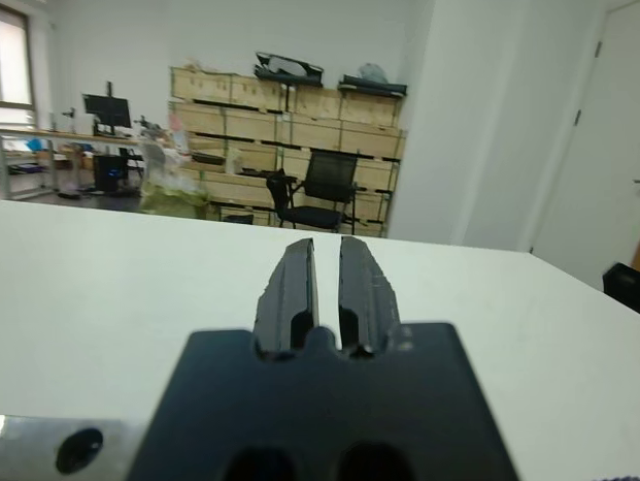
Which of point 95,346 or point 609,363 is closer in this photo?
point 95,346

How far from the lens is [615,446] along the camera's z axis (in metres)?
0.20

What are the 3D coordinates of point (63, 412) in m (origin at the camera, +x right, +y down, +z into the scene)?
(-0.167, 0.112, 0.194)

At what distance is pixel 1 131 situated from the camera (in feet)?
10.14

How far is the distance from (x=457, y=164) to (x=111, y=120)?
3.56m

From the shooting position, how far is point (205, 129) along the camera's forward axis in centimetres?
295.2

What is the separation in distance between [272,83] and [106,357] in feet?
9.85

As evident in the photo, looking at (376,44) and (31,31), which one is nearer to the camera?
(376,44)

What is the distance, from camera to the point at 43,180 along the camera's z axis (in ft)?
11.98

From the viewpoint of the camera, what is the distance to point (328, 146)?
2890 mm

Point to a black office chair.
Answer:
(318, 185)

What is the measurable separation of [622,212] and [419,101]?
1.65 meters

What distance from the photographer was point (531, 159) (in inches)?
101.21

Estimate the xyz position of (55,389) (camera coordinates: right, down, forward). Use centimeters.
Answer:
(-18.7, 10.5, 21.1)

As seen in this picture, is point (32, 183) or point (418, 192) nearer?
point (418, 192)

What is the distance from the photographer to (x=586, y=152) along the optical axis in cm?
227.2

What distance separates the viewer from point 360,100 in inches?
115.51

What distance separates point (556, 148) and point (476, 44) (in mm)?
1064
